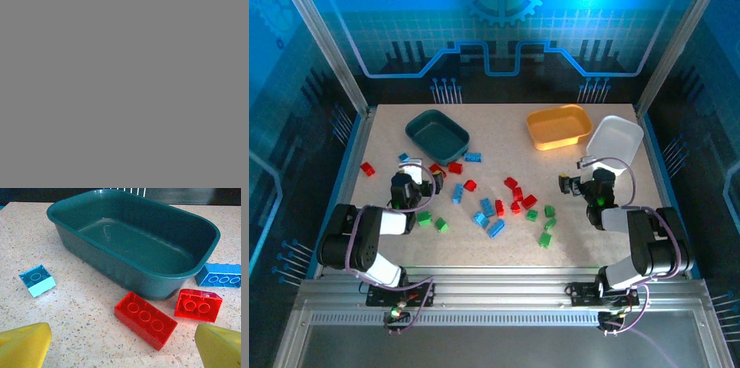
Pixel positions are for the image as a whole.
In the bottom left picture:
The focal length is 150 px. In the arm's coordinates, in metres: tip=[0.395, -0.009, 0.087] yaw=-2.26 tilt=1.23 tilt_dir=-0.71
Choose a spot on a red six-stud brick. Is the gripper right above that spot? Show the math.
Red six-stud brick: pixel (145, 319)
Going straight down, the gripper lands at: (118, 362)
Gap right in the image ~ 0.027 m
Gap up in the image ~ 0.036 m
Image right, in the arm's axes = (cos(yaw), sin(yaw)) = (cos(-2.26), sin(-2.26)) = (-0.636, -0.772)
Image up, in the arm's axes = (-sin(yaw), cos(yaw)) = (0.772, -0.636)
Move = gap right * image right + gap up * image up = 0.027 * (-0.636, -0.772) + 0.036 * (0.772, -0.636) = (0.011, -0.044) m
Goal = tip + move = (0.395, -0.009) + (0.011, -0.044) = (0.406, -0.053) m
Length of the move = sqrt(0.011**2 + (-0.044)**2) = 0.045 m
Lined up (within 0.02 m)? 0.045 >= 0.02, so no
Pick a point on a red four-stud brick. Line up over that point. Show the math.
Red four-stud brick: pixel (198, 305)
Going straight down, the gripper lands at: (118, 362)
Gap right in the image ~ 0.087 m
Gap up in the image ~ 0.051 m
Image right, in the arm's axes = (cos(yaw), sin(yaw)) = (cos(-2.26), sin(-2.26)) = (-0.636, -0.772)
Image up, in the arm's axes = (-sin(yaw), cos(yaw)) = (0.772, -0.636)
Move = gap right * image right + gap up * image up = 0.087 * (-0.636, -0.772) + 0.051 * (0.772, -0.636) = (-0.016, -0.100) m
Goal = tip + move = (0.395, -0.009) + (-0.016, -0.100) = (0.379, -0.109) m
Length of the move = sqrt((-0.016)**2 + (-0.100)**2) = 0.101 m
Lined up to begin with (within 0.02 m)? 0.101 >= 0.02, so no
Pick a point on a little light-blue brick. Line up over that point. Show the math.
Little light-blue brick: pixel (37, 280)
Going straight down, the gripper lands at: (118, 362)
Gap right in the image ~ -0.107 m
Gap up in the image ~ 0.084 m
Image right, in the arm's axes = (cos(yaw), sin(yaw)) = (cos(-2.26), sin(-2.26)) = (-0.636, -0.772)
Image up, in the arm's axes = (-sin(yaw), cos(yaw)) = (0.772, -0.636)
Move = gap right * image right + gap up * image up = -0.107 * (-0.636, -0.772) + 0.084 * (0.772, -0.636) = (0.133, 0.029) m
Goal = tip + move = (0.395, -0.009) + (0.133, 0.029) = (0.528, 0.020) m
Length of the move = sqrt(0.133**2 + 0.029**2) = 0.136 m
Lined up to begin with (within 0.02 m)? 0.136 >= 0.02, so no
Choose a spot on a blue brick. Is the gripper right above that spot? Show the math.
Blue brick: pixel (220, 276)
Going straight down, the gripper lands at: (118, 362)
Gap right in the image ~ 0.140 m
Gap up in the image ~ 0.105 m
Image right, in the arm's axes = (cos(yaw), sin(yaw)) = (cos(-2.26), sin(-2.26)) = (-0.636, -0.772)
Image up, in the arm's axes = (-sin(yaw), cos(yaw)) = (0.772, -0.636)
Move = gap right * image right + gap up * image up = 0.140 * (-0.636, -0.772) + 0.105 * (0.772, -0.636) = (-0.008, -0.175) m
Goal = tip + move = (0.395, -0.009) + (-0.008, -0.175) = (0.387, -0.184) m
Length of the move = sqrt((-0.008)**2 + (-0.175)**2) = 0.175 m
Lined up (within 0.02 m)? 0.175 >= 0.02, so no
